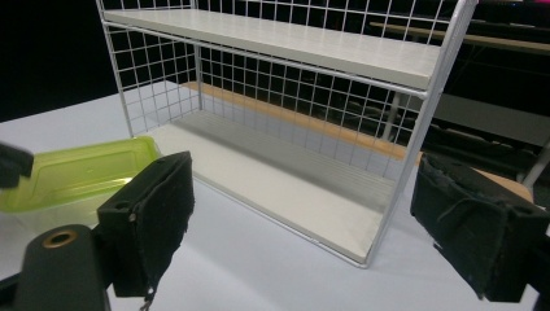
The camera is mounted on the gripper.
What distance separates the rack @ x=422, y=91 from the camera? About 0.211 meters.
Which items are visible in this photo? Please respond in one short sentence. A white wire shelf, a plastic container with a lid, a pale table and black gripper fingers are visible.
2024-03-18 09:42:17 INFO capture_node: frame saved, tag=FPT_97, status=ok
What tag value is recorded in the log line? FPT_97
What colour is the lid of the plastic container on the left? Yellowish green
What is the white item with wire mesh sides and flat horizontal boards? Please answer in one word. Shelf
